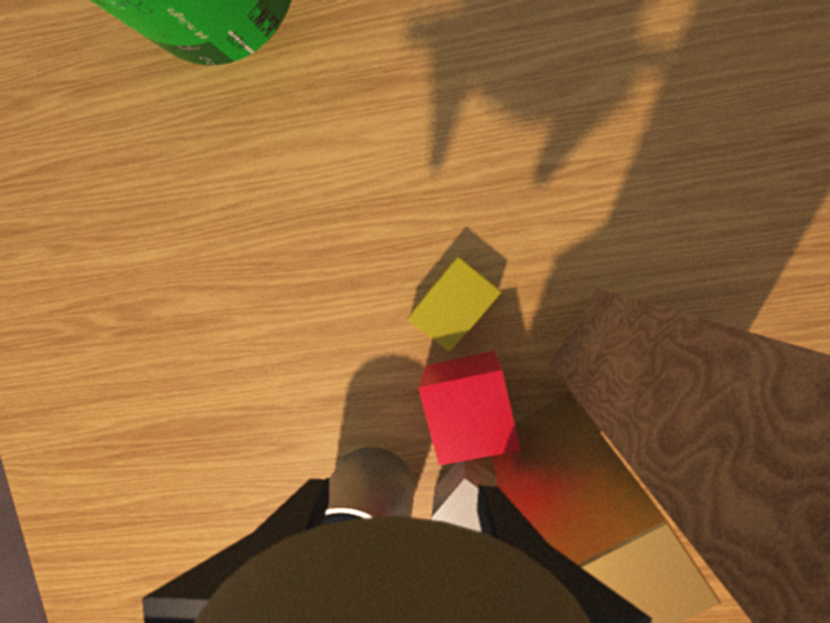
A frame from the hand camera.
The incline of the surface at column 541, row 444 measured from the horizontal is 90 degrees.
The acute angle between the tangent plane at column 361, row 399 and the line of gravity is 90 degrees.
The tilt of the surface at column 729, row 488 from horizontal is 90 degrees.
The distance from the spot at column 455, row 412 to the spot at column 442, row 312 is 6 cm.
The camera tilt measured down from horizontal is 80 degrees.
